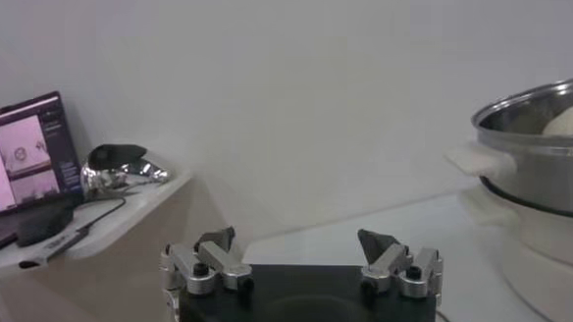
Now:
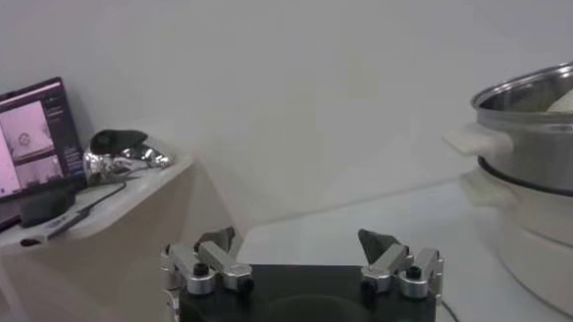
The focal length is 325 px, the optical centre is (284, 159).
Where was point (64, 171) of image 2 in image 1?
[60, 186]
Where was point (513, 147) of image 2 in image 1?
[516, 168]
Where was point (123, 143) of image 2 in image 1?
[121, 158]
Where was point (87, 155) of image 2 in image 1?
[85, 170]
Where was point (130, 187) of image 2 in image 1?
[129, 204]
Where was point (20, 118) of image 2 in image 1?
[15, 132]
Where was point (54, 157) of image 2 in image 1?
[50, 172]
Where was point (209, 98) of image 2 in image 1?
[208, 112]
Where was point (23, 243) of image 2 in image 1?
[21, 265]
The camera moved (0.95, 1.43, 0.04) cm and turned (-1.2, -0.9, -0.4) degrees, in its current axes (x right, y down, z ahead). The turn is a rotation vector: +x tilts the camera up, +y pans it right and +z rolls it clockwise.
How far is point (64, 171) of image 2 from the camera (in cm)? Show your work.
Same point in image 1: (60, 186)
Lens distortion: small
Corrected for the turn = (60, 186) rotated by (1.2, 0.9, 0.4) degrees = (68, 177)
Parallax in y = 177 - 171 = 6 px, too small to triangulate
Depth ≈ 75.3 cm
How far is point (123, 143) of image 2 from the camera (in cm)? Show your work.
Same point in image 1: (121, 158)
Lens distortion: small
Corrected for the turn = (121, 158) rotated by (1.2, 0.9, 0.4) degrees = (127, 150)
Parallax in y = 150 - 143 = 7 px, too small to triangulate
Depth ≈ 68.7 cm
